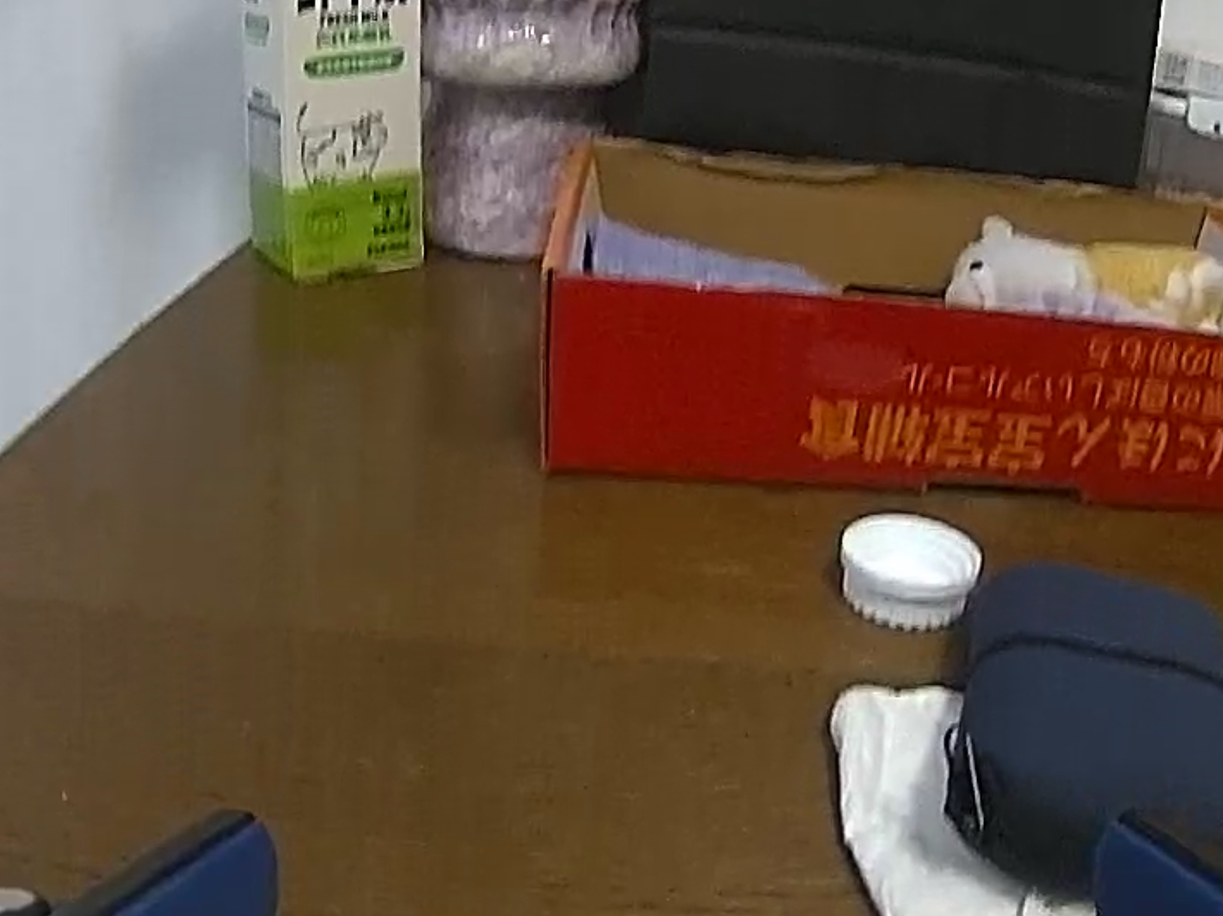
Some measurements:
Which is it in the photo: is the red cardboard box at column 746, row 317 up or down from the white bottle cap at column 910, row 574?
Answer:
up
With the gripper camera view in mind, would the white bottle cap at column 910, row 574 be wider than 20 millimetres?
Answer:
Yes
